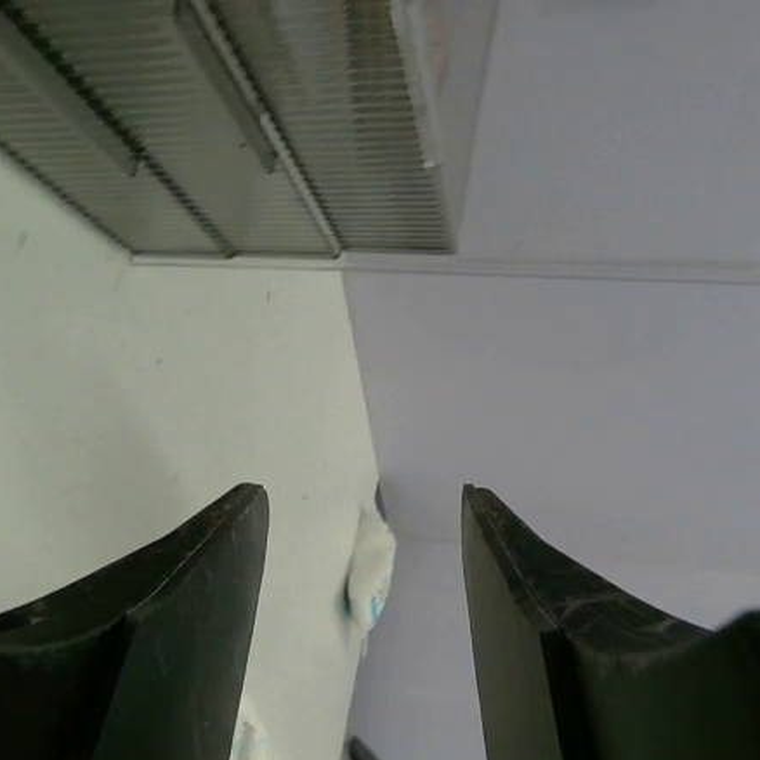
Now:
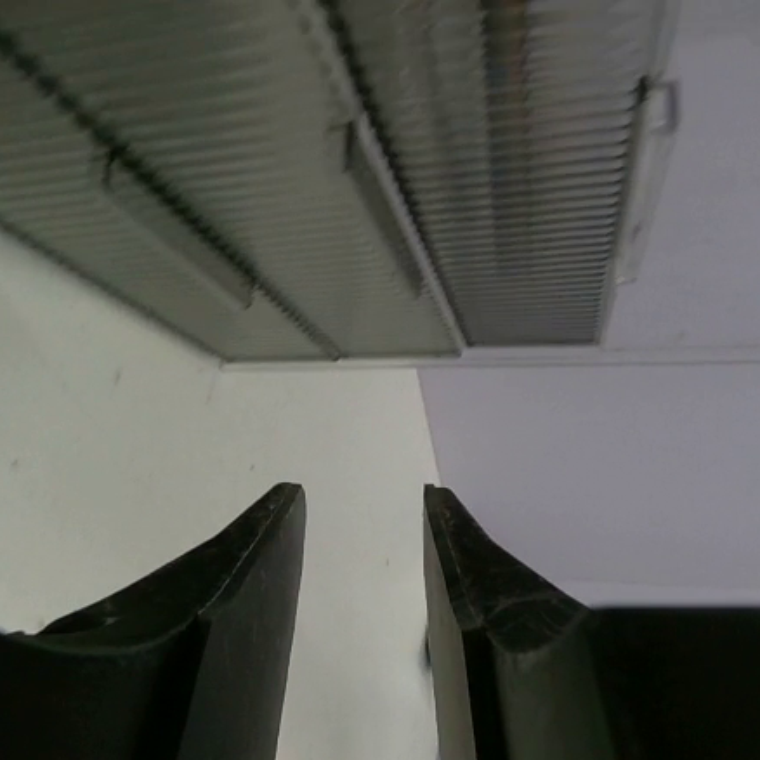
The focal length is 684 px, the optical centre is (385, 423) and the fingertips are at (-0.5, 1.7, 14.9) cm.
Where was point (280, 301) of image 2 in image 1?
[170, 184]
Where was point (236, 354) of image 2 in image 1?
[142, 246]
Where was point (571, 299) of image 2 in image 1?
[412, 196]
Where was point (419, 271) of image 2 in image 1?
[275, 155]
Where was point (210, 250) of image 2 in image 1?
[95, 116]
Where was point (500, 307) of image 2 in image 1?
[357, 204]
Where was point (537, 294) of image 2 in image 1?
[382, 189]
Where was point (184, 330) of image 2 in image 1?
[91, 213]
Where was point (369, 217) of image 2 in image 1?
[209, 83]
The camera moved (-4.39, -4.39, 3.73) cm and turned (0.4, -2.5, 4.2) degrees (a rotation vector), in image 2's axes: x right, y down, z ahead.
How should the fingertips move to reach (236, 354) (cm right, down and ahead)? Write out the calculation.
Same point in image 1: (142, 246)
Lens distortion: small
Corrected for the turn = (142, 246) rotated by (-0.4, 2.5, -4.2) degrees = (164, 271)
Disparity in y = 271 - 354 = -83 px
Pixels from centre = 271 - 423 = -152 px
Depth = (focal length * move down - pixels from centre * move ahead) / disparity = (684 * (-4.39) - (-152) * 3.73) / (-83) = (-3002.76 - (-566.96)) / (-83) = -2435.8 / (-83) = 29.3 cm
Right of the camera = (x - centre x) * depth / focal length = (236 - 385) * 29.3 / 684 = -6.4 cm
Down from the camera = (y - centre y) * depth / focal length = (354 - 423) * 29.3 / 684 = -3.0 cm
From the fingertips = (right, down, depth) - fingertips = (-6.4, -3.0, 29.3) - (-0.5, 1.7, 14.9) = (-5.9, -4.7, 14.4) cm
Would the fingertips close on that exact spot? no
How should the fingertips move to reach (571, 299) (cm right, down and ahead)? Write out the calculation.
Same point in image 1: (412, 196)
Lens distortion: small
Corrected for the turn = (412, 196) rotated by (-0.4, 2.5, -4.2) degrees = (425, 198)
Disparity in x = 425 - 571 = -146 px
Pixels from centre = 425 - 385 = 40 px
Depth = (focal length * move right - pixels from centre * move ahead) / disparity = (684 * (-4.39) - 40 * 3.73) / (-146) = (-3002.76 - 149.2) / (-146) = -3151.96 / (-146) = 21.6 cm
Right of the camera = (x - centre x) * depth / focal length = (571 - 385) * 21.6 / 684 = 5.9 cm
Down from the camera = (y - centre y) * depth / focal length = (299 - 423) * 21.6 / 684 = -3.9 cm
From the fingertips = (right, down, depth) - fingertips = (5.9, -3.9, 21.6) - (-0.5, 1.7, 14.9) = (6.4, -5.6, 6.7) cm
Would the fingertips close on that exact spot? no
